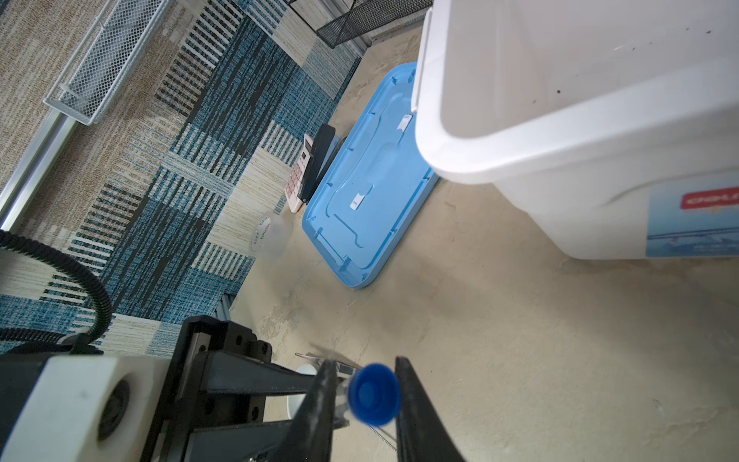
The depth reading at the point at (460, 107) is 12.3 cm.
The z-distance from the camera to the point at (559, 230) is 15.2 cm.
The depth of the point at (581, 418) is 16.9 cm.
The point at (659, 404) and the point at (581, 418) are 4.0 cm apart.
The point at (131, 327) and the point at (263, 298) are 35.1 cm apart.
